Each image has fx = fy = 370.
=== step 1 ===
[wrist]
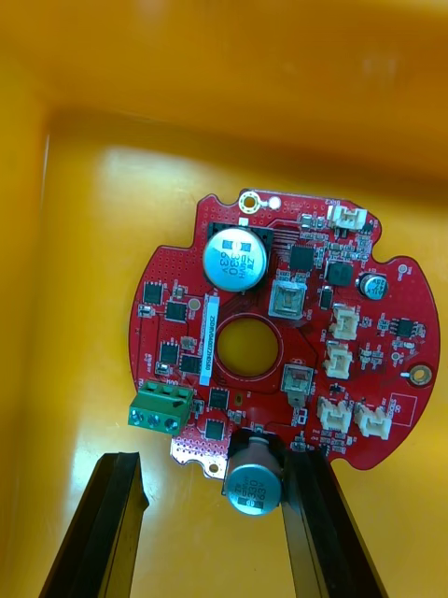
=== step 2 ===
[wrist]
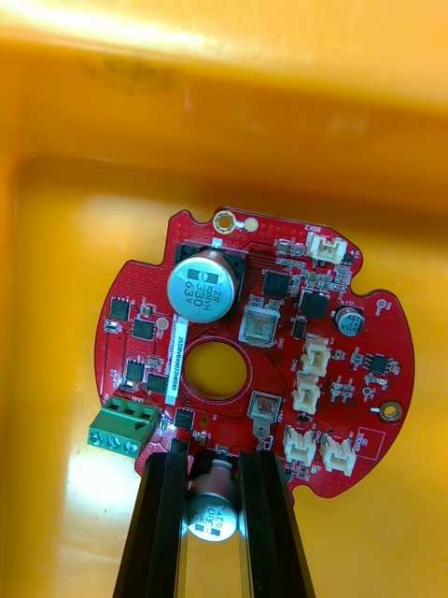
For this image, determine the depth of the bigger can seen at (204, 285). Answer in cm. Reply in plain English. I'd say 9.4 cm.
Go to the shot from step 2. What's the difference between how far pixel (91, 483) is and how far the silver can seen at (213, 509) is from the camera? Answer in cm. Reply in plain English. Roughly 3.0 cm.
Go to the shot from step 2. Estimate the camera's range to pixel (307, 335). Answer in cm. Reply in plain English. I'd say 10.8 cm.
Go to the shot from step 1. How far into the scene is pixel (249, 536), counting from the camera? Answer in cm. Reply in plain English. Roughly 12.9 cm.
